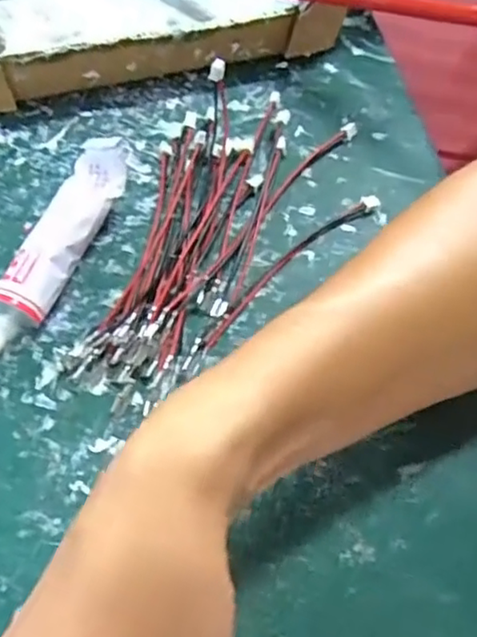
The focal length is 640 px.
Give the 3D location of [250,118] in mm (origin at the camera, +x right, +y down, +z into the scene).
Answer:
(6, -111, 347)

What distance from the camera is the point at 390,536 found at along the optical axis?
27.4 cm

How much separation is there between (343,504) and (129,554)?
0.412ft

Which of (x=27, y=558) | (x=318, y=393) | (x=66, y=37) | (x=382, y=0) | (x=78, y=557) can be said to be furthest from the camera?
(x=66, y=37)

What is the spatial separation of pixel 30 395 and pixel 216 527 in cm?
13.3

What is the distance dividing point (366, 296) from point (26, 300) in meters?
0.147

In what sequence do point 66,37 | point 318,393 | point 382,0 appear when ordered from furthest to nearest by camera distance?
1. point 66,37
2. point 382,0
3. point 318,393

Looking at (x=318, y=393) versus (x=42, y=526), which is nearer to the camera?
(x=318, y=393)

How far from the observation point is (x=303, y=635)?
0.853ft

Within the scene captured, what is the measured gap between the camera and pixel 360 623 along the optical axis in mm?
263

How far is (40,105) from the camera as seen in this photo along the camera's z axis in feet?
1.124

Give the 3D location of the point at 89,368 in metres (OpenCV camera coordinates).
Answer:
(-0.068, 0.022, 0.289)

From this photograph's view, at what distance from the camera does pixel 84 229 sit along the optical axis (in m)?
0.290

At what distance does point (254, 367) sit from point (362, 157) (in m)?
0.178

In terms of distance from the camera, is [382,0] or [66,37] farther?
[66,37]

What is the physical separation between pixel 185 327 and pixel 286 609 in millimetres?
125

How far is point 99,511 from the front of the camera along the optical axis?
18.5cm

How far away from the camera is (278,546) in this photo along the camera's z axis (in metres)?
0.268

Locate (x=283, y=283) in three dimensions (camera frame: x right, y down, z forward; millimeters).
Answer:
(22, -17, 311)

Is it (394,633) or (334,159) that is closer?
(394,633)

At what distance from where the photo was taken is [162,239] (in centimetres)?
31.3

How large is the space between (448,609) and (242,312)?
0.148 metres

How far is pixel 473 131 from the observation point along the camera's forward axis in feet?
3.141
